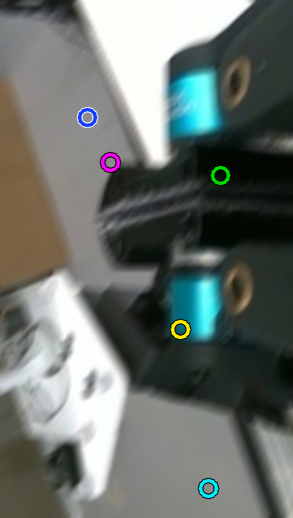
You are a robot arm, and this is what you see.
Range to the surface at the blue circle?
approximately 1.72 m

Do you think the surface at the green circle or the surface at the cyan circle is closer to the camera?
the surface at the green circle

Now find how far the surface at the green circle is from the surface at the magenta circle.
approximately 1.64 m

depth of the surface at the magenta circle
approximately 1.70 m

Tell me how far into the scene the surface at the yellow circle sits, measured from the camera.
approximately 0.09 m

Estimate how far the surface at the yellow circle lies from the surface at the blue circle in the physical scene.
approximately 1.69 m

